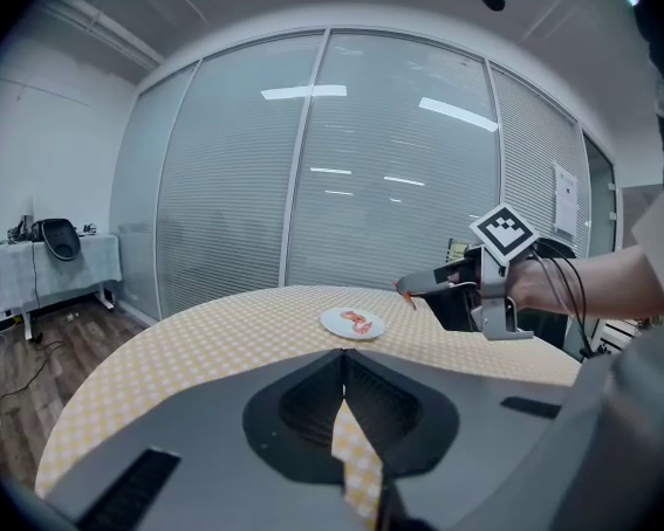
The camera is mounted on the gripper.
Q1. From where this photo was taken, how far away is the point at 294,308?
A1. 47.1 cm

Q2. Tell me the distance from the viewpoint to the point at 288,304.
A2. 48.5 cm

Q3. Camera distance of the point at 172,264?
A3. 100.1 cm

Q4. does the point at 227,200 sit further than 40 cm away from the lens
(Y/N)
A4. Y

Q5. Which one is closer to the lens, the point at 481,282 or the point at 184,228, in this image?
A5. The point at 481,282

